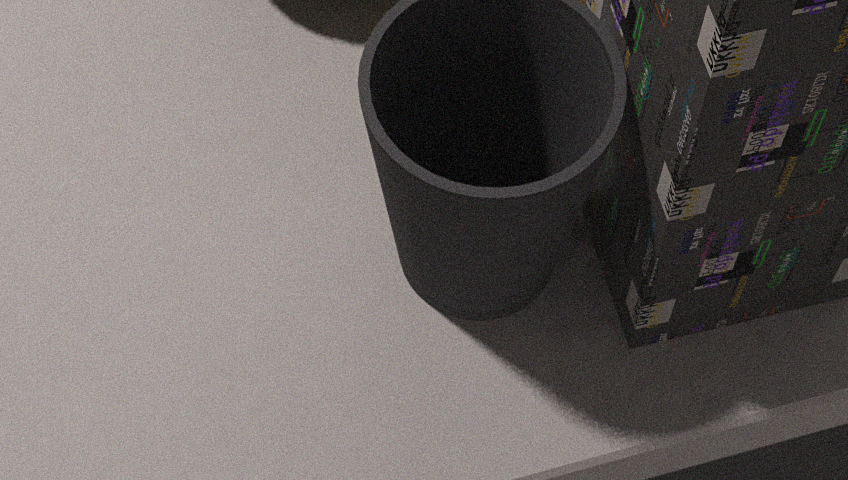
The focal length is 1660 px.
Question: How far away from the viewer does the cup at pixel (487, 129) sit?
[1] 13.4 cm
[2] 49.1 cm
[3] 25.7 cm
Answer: 2

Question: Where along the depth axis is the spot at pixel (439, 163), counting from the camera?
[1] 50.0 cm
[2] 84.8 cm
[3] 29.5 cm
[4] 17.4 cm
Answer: 1

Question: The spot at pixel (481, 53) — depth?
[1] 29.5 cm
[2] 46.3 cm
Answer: 2

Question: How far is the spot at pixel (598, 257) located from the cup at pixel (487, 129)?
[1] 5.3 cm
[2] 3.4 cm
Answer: 1

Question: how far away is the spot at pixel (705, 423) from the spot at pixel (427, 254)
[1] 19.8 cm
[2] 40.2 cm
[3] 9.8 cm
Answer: 3

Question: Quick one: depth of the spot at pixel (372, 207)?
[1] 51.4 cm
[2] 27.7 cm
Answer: 1

